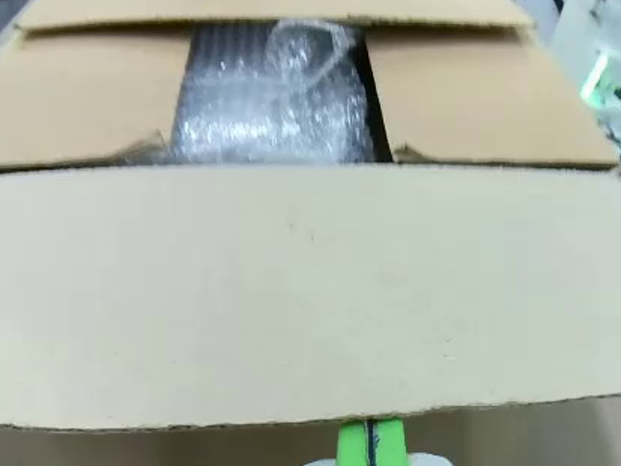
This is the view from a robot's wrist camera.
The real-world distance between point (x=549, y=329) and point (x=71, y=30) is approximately 0.317 m.
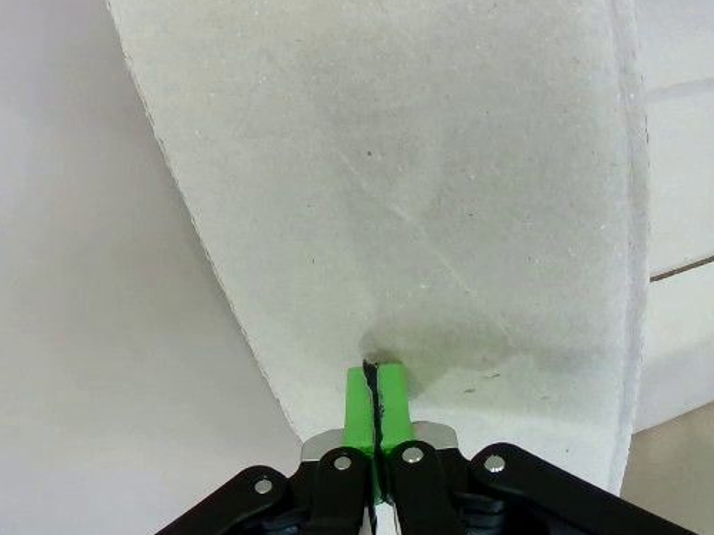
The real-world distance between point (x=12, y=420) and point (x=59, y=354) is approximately 0.087 m.
